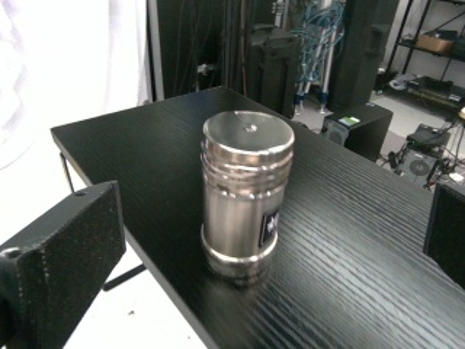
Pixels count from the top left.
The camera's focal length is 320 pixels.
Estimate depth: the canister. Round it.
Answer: 13 cm
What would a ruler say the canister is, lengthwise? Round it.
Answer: 9 cm
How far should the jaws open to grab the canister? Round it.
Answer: 4 cm
